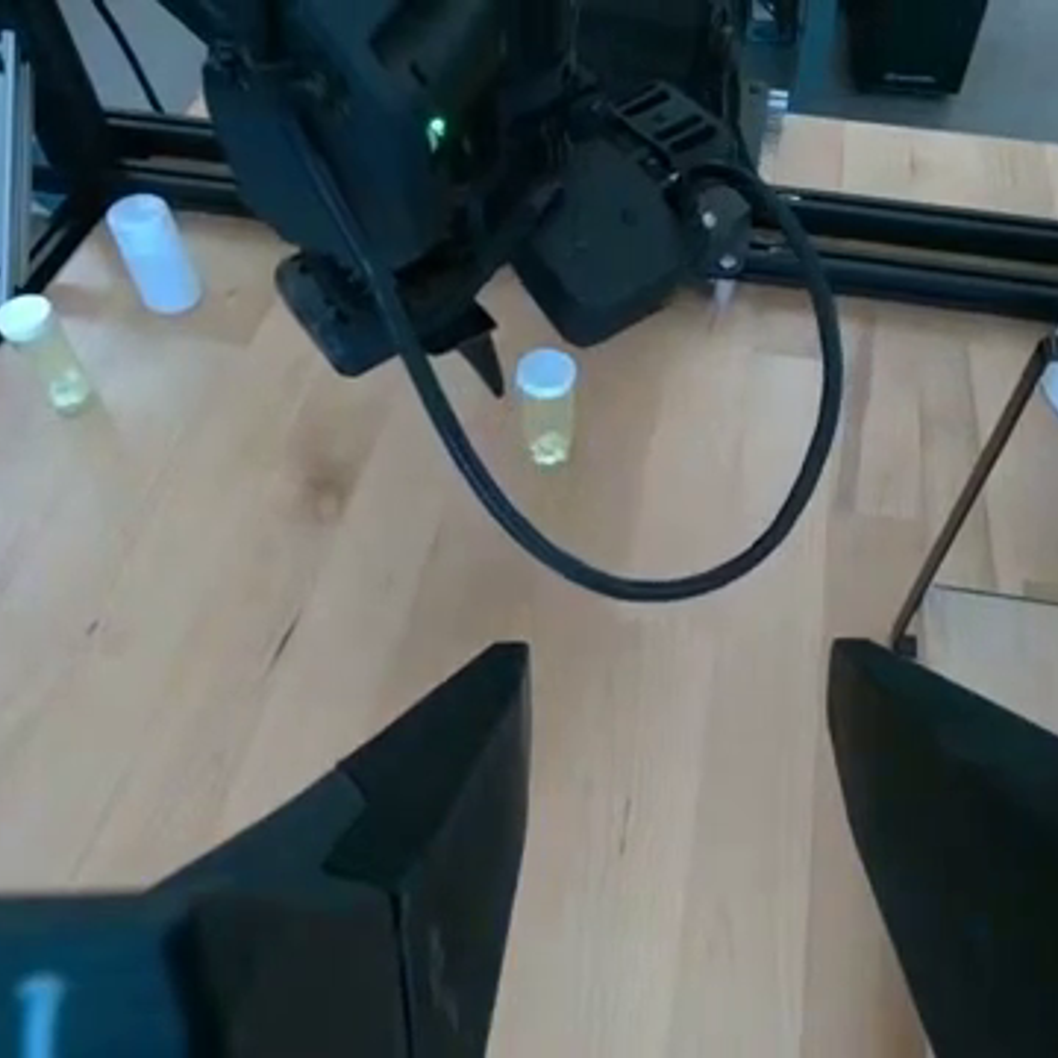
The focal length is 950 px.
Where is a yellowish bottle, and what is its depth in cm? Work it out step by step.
Pixel: (27, 321)
Edge pixels: (12, 298), (84, 406)
Span in the image = √((84 − 12)² + (406 − 298)²) = 130 px
Actual span ≈ 6.6 cm
Distance = focal length × actual span / span in the image = 950 × 6.6 / 130 = 48.2 cm
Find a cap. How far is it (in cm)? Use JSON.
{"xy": [548, 371], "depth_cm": 45.0}
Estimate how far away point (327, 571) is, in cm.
45.3
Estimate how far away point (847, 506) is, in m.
0.483
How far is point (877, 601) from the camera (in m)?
0.449
